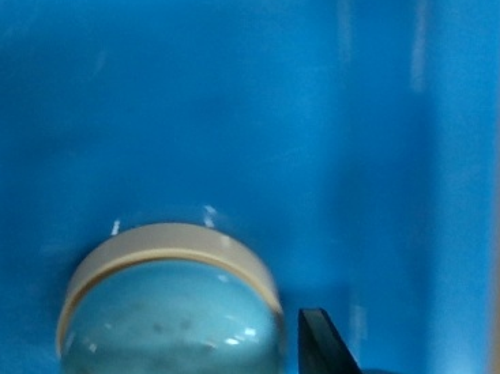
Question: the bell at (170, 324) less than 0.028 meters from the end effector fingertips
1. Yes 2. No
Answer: 2.

